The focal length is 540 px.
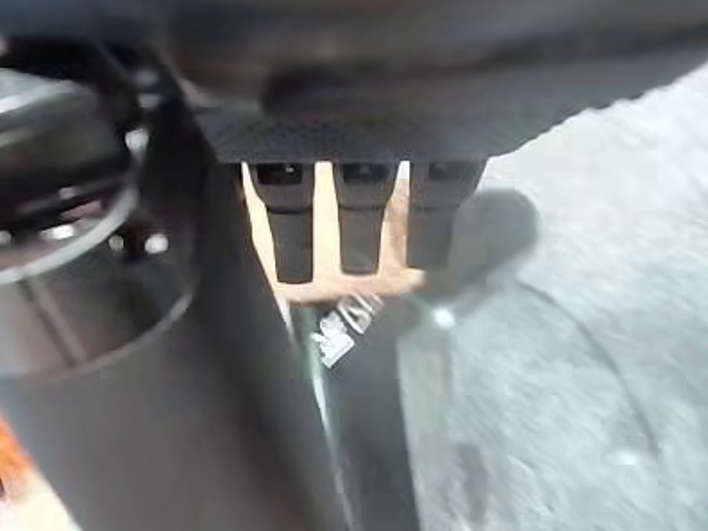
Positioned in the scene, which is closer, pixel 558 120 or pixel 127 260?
pixel 127 260

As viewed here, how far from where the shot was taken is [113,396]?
5.2 centimetres

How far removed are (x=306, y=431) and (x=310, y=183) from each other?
56mm

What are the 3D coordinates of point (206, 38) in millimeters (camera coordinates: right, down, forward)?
(-13, -20, 49)

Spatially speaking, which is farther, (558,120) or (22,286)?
(558,120)

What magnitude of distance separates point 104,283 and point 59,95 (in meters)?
0.02

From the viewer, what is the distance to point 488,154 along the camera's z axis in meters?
0.08

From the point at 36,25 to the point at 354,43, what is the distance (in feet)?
0.09

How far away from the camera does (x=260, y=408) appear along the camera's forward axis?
6.4 cm

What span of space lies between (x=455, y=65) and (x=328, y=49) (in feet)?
0.04

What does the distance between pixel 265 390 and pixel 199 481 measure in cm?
1.3

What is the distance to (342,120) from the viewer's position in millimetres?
65

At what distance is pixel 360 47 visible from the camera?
0.165ft

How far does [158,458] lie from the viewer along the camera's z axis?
5.7 centimetres

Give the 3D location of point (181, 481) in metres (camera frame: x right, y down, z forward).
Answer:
(-0.020, 0.025, 0.060)

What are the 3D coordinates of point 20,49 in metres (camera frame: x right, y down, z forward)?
(-0.030, -0.019, 0.048)

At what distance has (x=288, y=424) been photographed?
2.72 inches

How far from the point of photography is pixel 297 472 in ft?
0.23

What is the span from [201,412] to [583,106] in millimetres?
54

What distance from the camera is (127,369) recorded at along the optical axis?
51 millimetres
